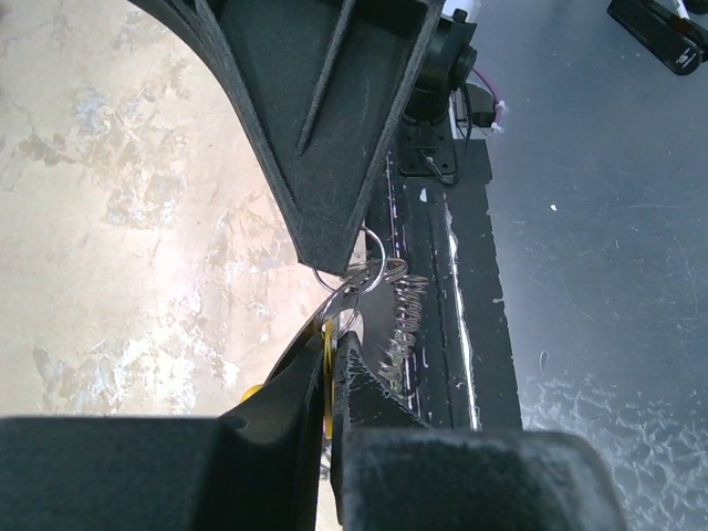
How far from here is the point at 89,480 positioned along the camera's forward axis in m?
0.031

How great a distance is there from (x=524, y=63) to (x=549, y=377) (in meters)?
0.423

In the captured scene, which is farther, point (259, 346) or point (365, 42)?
point (259, 346)

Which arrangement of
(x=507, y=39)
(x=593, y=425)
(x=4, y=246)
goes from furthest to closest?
(x=507, y=39) > (x=4, y=246) > (x=593, y=425)

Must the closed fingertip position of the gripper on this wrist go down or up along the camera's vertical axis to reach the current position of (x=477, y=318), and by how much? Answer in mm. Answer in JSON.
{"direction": "down", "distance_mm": 27}

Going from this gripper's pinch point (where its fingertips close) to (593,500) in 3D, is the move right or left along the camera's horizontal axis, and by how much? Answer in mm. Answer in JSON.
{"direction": "right", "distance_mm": 25}

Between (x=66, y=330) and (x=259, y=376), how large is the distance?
20.5cm

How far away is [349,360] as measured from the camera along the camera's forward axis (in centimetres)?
11.7

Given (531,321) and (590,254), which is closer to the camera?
(531,321)

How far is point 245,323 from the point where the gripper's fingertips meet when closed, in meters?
0.322

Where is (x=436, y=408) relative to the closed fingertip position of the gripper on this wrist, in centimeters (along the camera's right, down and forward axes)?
(8.4, 11.2, 27.5)

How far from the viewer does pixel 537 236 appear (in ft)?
1.614

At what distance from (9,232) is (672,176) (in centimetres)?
78.3

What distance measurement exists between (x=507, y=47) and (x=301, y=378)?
0.641 meters

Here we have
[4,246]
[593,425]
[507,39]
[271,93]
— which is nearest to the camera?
[271,93]

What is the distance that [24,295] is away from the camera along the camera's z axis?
448 mm

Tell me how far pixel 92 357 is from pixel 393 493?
0.486 m

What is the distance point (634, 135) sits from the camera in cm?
55.0

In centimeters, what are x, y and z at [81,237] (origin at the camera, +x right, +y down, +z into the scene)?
(-31.0, -3.6, 47.5)

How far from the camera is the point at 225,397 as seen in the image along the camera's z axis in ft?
1.379

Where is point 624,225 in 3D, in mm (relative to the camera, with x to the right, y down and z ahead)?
(312, -52, 502)

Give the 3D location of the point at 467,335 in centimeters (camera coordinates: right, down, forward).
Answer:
(11.2, 6.9, 44.7)

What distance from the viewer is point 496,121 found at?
549mm

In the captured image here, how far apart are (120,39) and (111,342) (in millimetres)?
425

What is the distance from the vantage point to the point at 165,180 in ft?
1.659

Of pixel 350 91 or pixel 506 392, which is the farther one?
pixel 506 392

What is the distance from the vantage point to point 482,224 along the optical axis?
495 millimetres
